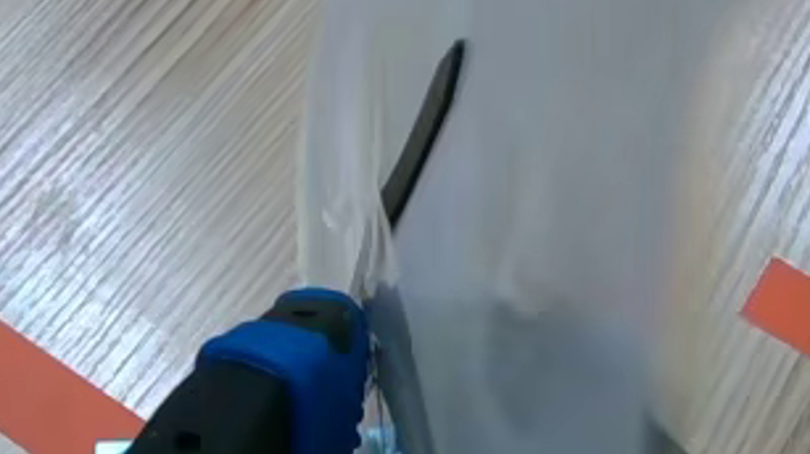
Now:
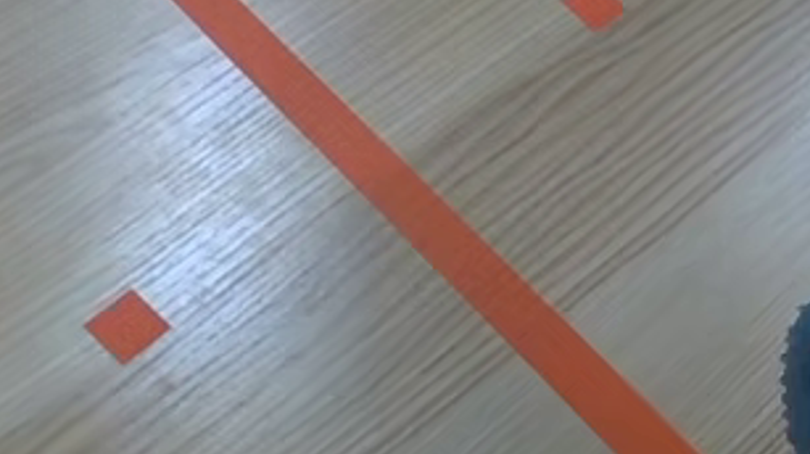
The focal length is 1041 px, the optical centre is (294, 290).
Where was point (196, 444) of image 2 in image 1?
out of view
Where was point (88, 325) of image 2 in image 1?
out of view
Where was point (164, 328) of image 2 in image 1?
out of view
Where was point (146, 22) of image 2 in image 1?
out of view
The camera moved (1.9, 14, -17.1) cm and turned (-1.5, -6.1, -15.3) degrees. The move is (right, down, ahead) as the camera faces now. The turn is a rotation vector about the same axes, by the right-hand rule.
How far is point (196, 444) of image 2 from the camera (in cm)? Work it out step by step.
In image 1: out of view, so can't triangulate
Depth by eye ≈ 32.0 cm
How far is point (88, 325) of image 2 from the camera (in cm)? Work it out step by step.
In image 1: out of view, so can't triangulate
Depth by eye ≈ 33.7 cm
